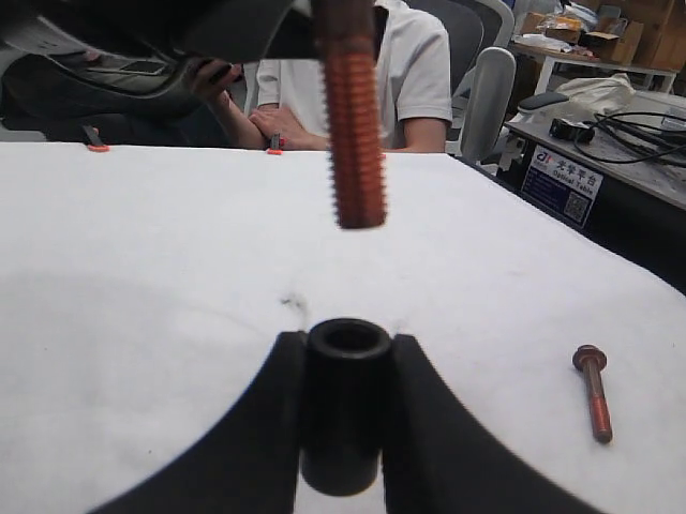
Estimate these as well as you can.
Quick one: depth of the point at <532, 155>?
about 0.718 metres
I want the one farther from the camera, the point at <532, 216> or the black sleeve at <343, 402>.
the point at <532, 216>
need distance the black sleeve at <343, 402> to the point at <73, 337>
about 0.257 metres
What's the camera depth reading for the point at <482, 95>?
about 1.015 metres
